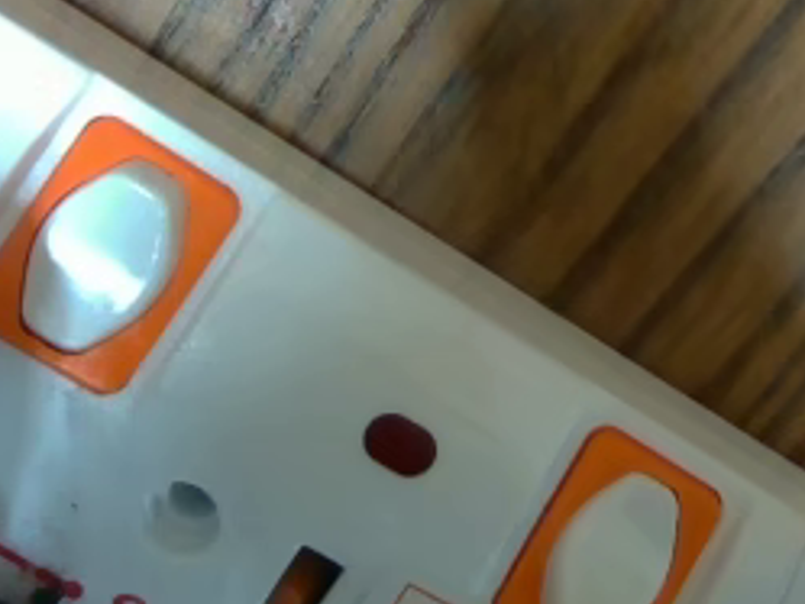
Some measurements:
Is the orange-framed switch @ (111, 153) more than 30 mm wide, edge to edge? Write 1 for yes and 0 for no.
0
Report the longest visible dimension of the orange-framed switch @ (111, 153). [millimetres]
Probably 22 mm.
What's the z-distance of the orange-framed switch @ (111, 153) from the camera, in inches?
3.7 in.
